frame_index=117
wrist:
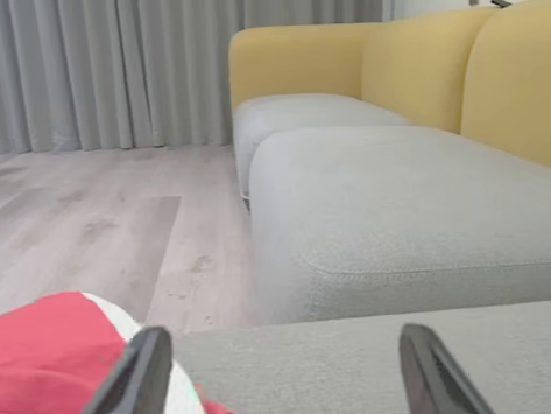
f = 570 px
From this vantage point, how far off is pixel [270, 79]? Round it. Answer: around 2.9 m
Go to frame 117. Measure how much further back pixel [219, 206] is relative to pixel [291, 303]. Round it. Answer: around 1.5 m
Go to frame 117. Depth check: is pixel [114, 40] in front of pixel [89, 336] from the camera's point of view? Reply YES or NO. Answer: NO
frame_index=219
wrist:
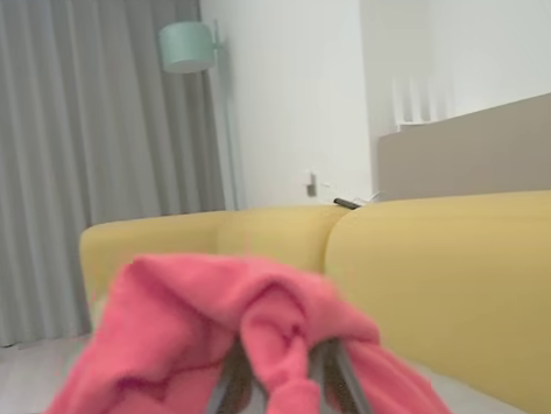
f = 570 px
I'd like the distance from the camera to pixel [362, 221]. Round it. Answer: around 1.5 m
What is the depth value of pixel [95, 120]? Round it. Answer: around 3.4 m
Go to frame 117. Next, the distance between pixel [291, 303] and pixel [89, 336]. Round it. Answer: around 0.4 m
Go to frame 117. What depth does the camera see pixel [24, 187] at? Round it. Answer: around 2.6 m
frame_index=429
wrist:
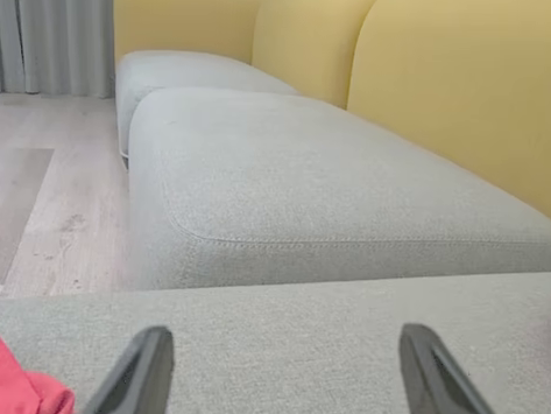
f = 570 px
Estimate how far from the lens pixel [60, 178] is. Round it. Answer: around 1.9 m
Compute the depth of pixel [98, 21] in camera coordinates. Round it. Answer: around 3.3 m
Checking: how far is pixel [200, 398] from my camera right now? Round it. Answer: around 0.3 m
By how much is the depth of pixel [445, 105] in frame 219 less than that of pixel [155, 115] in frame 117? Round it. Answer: 1.6 m
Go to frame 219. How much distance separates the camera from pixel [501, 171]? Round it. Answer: around 1.4 m
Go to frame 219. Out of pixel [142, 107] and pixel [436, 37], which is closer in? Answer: pixel [436, 37]
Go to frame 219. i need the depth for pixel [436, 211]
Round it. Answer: around 1.2 m
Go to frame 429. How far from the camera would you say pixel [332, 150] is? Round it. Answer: around 0.9 m
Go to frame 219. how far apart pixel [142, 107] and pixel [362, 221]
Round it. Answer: around 2.3 m
